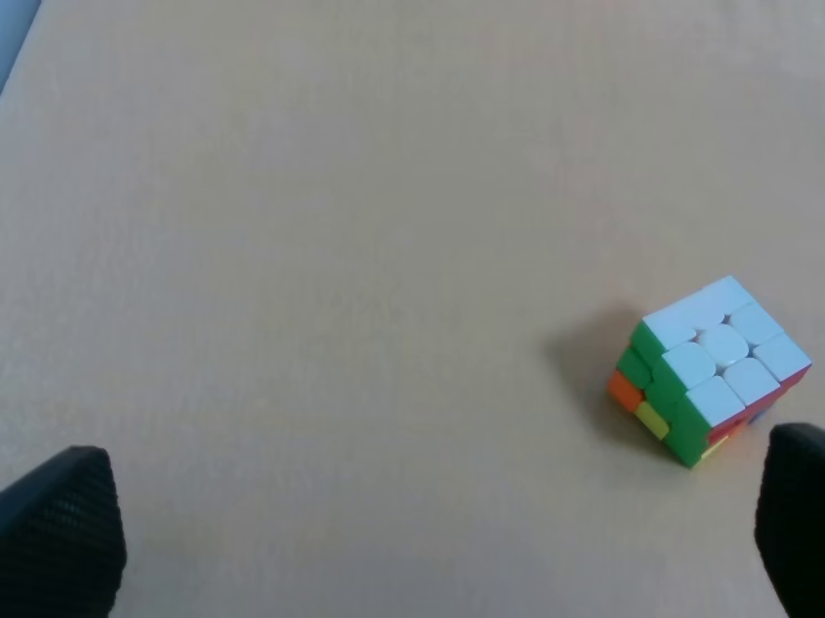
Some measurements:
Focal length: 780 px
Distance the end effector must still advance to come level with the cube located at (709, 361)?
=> Approximately 20.0 cm.
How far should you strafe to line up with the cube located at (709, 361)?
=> Right: 12.4 cm.
